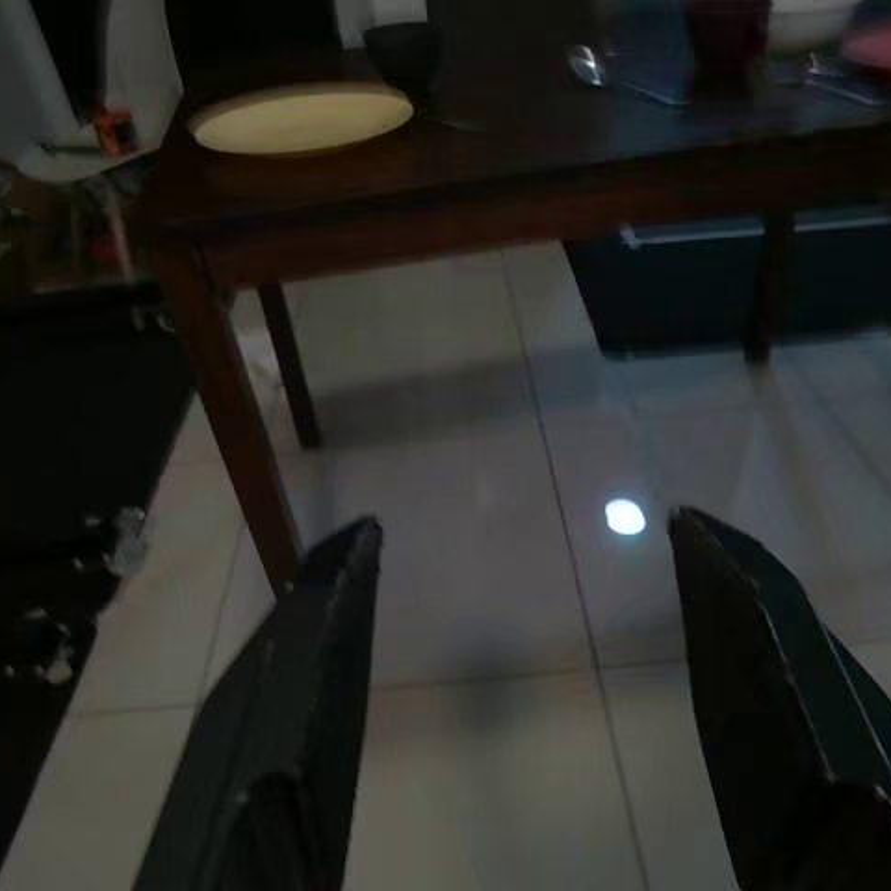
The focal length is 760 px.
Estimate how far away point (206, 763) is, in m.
0.067
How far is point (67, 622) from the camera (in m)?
1.048
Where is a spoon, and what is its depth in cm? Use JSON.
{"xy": [591, 69], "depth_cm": 81.5}
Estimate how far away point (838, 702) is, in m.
0.071
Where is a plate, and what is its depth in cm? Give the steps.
Position in the image: (305, 119)
Endpoints: (194, 134), (411, 104)
Size in pixels = √((411 − 194)² + (134 − 104)²) = 219 px
Real size ≈ 21.2 cm
Depth = focal length × real size / size in pixels = 760 × 21.2 / 219 = 73.6 cm
